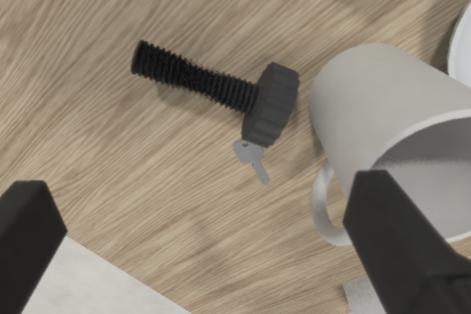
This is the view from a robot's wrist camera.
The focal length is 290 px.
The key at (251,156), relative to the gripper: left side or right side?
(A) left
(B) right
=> (B)
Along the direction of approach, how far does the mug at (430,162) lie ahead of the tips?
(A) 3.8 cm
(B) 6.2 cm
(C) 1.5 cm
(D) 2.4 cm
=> (B)
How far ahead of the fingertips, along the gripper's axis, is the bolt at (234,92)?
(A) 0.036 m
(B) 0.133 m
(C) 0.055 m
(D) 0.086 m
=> (D)
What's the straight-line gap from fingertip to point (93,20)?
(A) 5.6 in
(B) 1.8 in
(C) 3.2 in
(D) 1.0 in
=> (A)
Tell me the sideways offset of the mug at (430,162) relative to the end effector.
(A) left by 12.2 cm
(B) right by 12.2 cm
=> (B)
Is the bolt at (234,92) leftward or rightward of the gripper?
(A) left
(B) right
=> (B)
